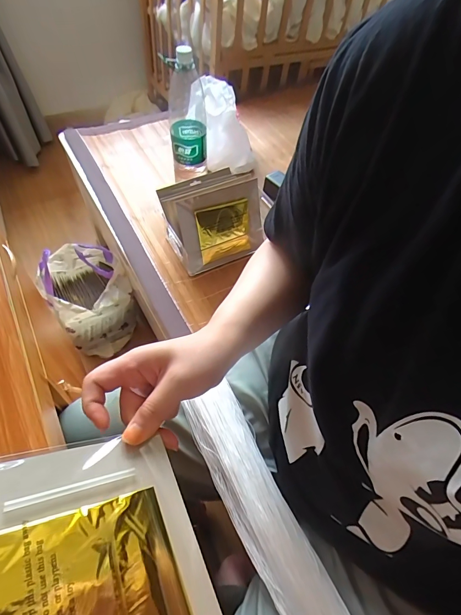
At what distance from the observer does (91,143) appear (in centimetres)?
101.2

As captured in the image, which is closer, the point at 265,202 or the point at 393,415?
the point at 393,415

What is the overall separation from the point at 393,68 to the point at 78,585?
1.135 feet

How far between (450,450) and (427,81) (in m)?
0.234

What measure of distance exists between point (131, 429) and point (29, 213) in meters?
1.517

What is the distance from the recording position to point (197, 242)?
747 mm

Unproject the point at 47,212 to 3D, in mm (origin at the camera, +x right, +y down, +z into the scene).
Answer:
(-795, -415, 1508)

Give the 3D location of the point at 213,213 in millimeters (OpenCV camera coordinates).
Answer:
(-37, -199, 737)

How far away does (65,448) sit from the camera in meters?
0.242

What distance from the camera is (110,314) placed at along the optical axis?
101.5cm

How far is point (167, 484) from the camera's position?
253mm

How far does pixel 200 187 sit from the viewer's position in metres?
0.798

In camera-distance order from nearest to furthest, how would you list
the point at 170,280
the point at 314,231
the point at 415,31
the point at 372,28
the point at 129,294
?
the point at 415,31, the point at 372,28, the point at 314,231, the point at 170,280, the point at 129,294

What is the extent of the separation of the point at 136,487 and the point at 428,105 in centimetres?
30.9

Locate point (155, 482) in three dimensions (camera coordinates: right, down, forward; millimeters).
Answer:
(-54, 126, 250)

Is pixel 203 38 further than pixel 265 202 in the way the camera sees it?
Yes

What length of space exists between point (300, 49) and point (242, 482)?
142.8 centimetres

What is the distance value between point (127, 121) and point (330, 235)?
1066 millimetres

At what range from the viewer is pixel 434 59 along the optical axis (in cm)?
19.6

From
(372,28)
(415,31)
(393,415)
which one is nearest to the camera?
(415,31)

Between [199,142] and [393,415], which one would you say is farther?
[199,142]

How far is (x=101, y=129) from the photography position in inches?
41.93

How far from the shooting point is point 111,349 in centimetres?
110.0
